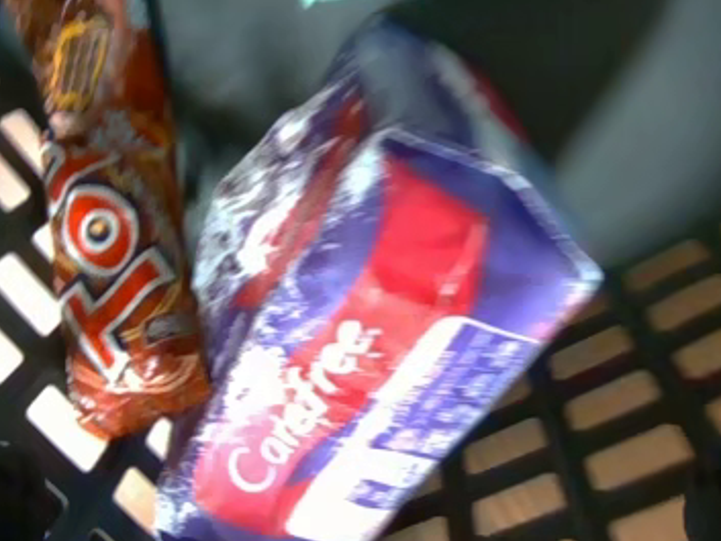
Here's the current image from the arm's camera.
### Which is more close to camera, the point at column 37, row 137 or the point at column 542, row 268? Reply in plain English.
Of the point at column 37, row 137 and the point at column 542, row 268, the shallower in depth is the point at column 542, row 268.

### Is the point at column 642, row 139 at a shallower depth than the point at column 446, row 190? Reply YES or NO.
NO

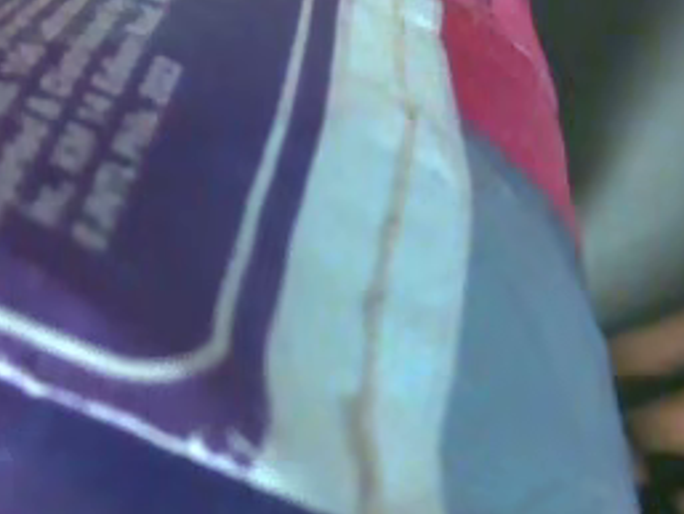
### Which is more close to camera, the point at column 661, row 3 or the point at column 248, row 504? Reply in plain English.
Of the point at column 661, row 3 and the point at column 248, row 504, the shallower in depth is the point at column 248, row 504.

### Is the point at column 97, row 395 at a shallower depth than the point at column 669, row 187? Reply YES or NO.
YES

